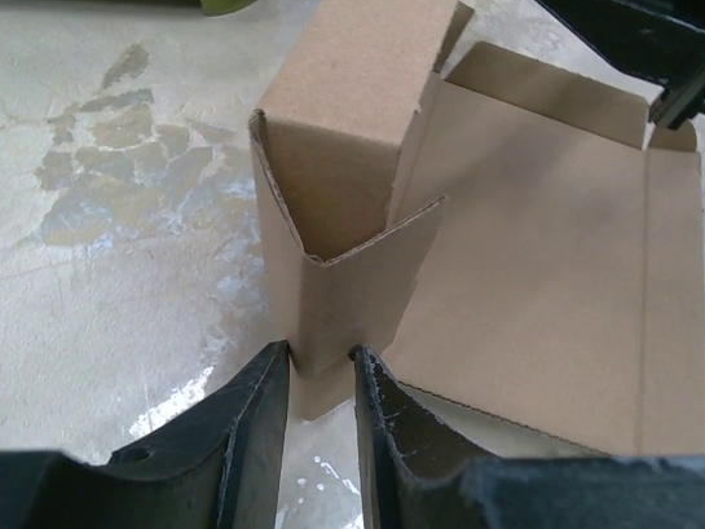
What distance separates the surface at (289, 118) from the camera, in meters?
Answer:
0.094 m
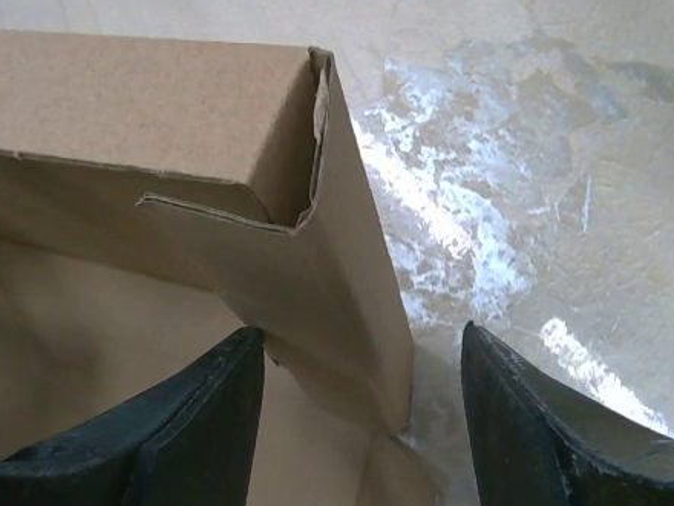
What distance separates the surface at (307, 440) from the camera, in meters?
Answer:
0.211 m
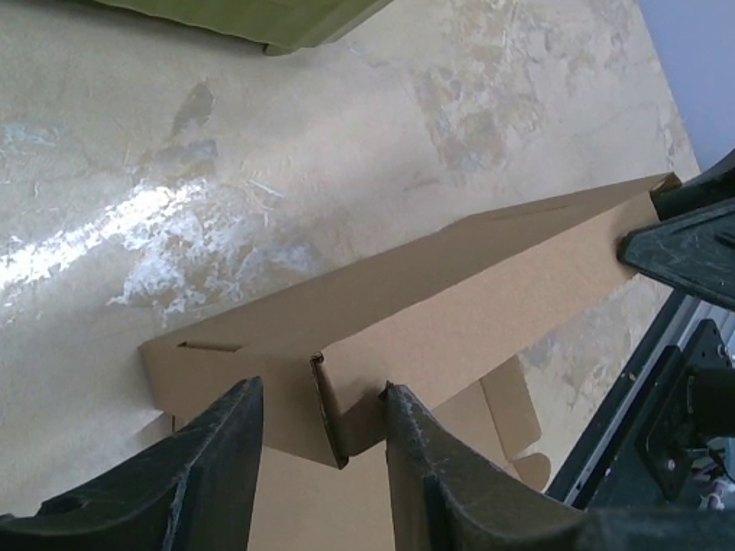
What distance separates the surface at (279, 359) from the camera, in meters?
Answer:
0.153 m
